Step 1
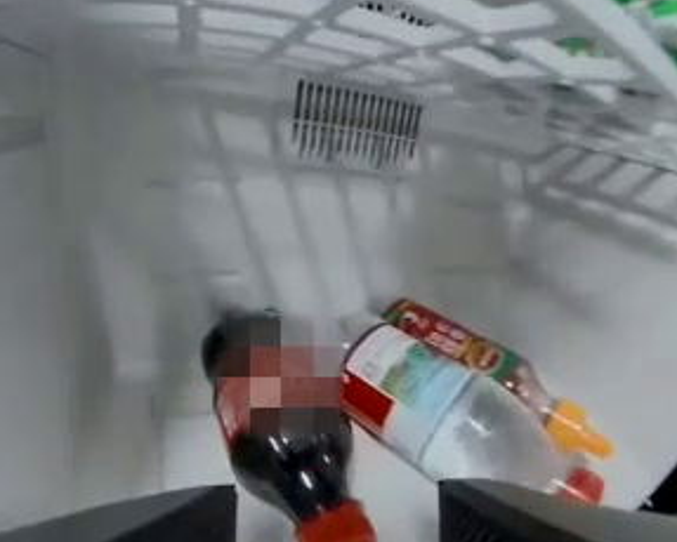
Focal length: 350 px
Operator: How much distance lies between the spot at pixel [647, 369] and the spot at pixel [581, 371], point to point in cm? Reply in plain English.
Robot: The distance is about 5.3 centimeters.
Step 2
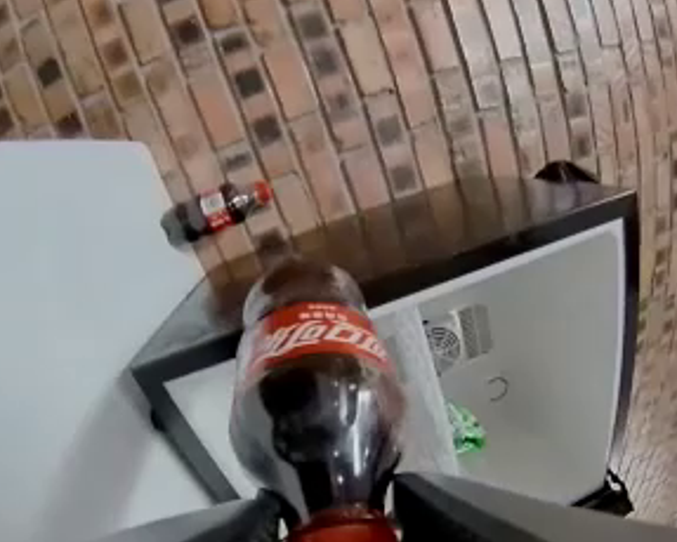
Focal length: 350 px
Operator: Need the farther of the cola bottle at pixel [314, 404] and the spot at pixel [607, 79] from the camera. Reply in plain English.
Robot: The spot at pixel [607, 79], it's more distant.
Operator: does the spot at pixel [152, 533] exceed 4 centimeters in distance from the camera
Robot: yes
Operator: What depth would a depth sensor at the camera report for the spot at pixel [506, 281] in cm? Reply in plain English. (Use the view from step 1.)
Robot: Estimated at 32.6 centimeters.
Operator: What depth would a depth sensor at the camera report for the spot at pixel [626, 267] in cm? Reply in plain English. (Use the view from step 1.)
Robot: Around 22.8 centimeters.
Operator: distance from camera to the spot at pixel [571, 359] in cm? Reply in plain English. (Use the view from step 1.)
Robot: 26.1 centimeters.
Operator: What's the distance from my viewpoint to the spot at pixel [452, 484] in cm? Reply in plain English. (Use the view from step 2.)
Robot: The camera is 8.9 centimeters from the spot at pixel [452, 484].
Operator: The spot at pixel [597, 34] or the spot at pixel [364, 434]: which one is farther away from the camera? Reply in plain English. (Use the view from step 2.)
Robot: Probably the spot at pixel [597, 34].
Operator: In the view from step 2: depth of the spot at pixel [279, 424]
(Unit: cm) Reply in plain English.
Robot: Looks like 9.8 centimeters.
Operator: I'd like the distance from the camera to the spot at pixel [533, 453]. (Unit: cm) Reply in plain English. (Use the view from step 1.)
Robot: 14.7 centimeters, roughly.
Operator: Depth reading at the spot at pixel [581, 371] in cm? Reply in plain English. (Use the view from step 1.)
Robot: Approximately 25.2 centimeters.
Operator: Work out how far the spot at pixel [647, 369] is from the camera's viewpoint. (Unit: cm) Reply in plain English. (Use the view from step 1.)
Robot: Somewhere near 21.0 centimeters.
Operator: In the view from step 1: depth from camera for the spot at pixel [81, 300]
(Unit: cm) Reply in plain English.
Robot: I'd say 18.0 centimeters.
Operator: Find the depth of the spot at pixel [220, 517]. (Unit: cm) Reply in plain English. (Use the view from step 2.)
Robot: Roughly 7.5 centimeters.
